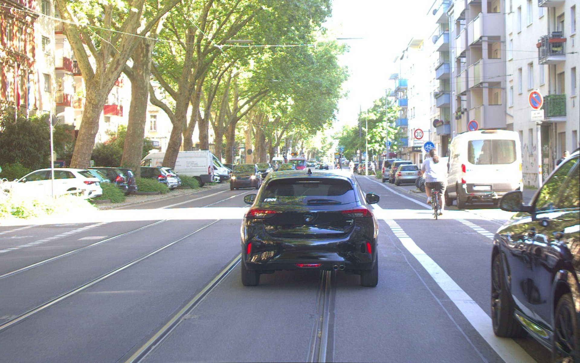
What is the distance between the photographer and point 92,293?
1239 cm

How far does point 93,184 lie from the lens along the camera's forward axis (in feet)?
128

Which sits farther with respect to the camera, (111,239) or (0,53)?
(0,53)

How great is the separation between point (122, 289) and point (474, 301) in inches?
168

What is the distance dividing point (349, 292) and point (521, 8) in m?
49.7

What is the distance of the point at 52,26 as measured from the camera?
252ft

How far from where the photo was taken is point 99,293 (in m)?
12.4

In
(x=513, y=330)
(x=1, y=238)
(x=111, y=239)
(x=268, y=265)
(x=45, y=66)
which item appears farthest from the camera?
(x=45, y=66)

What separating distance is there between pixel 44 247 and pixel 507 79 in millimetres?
47380

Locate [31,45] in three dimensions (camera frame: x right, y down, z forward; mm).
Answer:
(-17688, -9047, 71388)

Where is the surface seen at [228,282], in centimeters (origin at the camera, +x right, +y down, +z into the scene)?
(-78, 136, 1359)

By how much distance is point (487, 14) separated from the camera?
224 ft

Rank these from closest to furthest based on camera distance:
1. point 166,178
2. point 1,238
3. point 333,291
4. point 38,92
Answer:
1. point 333,291
2. point 1,238
3. point 166,178
4. point 38,92

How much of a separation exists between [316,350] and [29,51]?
65.0m

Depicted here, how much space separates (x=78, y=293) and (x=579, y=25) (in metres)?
38.0

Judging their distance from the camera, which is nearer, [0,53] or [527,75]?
[527,75]

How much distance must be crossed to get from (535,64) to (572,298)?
166 ft

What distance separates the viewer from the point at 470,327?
32.7 feet

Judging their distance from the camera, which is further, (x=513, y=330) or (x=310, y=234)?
(x=310, y=234)

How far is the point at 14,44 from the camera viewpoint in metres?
67.3

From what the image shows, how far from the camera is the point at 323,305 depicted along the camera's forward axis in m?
11.2

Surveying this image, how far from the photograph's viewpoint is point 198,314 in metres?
11.0

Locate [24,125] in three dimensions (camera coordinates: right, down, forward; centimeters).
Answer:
(-1547, -305, 6085)
